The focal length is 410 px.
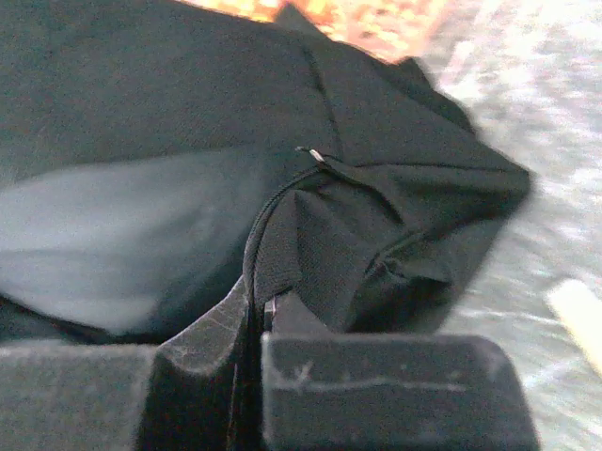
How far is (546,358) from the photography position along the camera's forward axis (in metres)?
0.301

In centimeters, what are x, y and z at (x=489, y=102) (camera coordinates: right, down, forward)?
(15.6, -10.2, 34.3)

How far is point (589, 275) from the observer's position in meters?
0.287

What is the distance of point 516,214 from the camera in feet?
1.054

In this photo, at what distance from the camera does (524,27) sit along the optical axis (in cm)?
32.8

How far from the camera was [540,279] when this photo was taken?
1.007 ft

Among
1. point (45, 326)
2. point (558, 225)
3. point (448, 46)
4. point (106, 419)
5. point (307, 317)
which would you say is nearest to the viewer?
point (106, 419)

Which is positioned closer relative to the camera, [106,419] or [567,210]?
[106,419]

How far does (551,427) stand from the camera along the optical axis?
0.295 meters

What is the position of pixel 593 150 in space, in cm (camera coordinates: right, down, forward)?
(20.5, -5.2, 29.1)

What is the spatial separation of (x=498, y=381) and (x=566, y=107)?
1.121 feet

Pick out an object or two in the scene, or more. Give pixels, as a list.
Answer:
- big black soft fabric backpack (115, 85)

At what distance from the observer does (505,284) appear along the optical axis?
0.324m

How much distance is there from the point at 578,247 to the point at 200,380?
0.323 metres

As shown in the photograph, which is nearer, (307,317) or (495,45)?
(307,317)

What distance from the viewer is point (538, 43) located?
320 millimetres

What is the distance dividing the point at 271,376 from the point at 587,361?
1.086 ft

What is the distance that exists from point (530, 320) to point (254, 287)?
274 millimetres
